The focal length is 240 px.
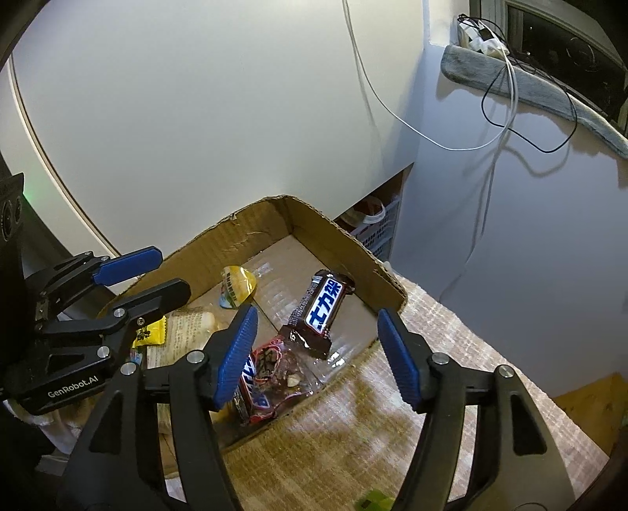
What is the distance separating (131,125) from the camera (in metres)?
0.151

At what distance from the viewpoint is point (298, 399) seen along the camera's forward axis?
0.123m

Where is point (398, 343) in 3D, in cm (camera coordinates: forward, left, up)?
(8.5, -3.2, -3.7)

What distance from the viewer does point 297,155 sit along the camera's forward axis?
0.315 m

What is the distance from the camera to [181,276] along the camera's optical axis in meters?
0.210

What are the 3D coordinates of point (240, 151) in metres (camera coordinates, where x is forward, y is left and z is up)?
(0.254, 0.086, 0.111)

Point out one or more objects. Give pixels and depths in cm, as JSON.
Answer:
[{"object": "checked cloth", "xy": [451, 334], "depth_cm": 18.1}, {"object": "torn red wrapper", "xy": [267, 377], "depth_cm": 14.6}, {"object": "bar", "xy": [324, 309], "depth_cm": 18.0}]

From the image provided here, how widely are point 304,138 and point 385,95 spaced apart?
0.185 metres

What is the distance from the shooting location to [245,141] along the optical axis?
0.250 metres

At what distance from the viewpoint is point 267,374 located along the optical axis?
147 millimetres

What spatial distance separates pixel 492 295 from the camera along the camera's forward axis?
55.2 centimetres

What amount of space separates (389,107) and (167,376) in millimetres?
473

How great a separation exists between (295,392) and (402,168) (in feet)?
1.764

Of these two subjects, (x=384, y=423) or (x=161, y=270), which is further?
(x=161, y=270)

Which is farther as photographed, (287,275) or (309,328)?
(287,275)

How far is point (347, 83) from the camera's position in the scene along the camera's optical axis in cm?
28.7

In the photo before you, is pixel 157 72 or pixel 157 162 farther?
pixel 157 162

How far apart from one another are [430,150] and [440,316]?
0.456 metres
